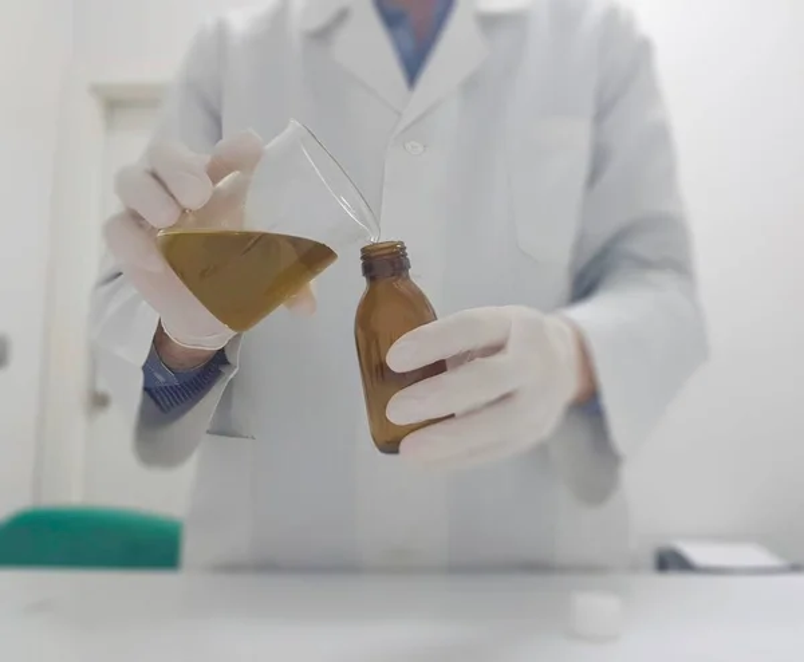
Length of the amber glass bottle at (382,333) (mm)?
113
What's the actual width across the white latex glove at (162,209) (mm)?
106
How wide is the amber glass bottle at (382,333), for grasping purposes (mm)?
50
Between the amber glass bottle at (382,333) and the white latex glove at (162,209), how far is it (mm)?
138
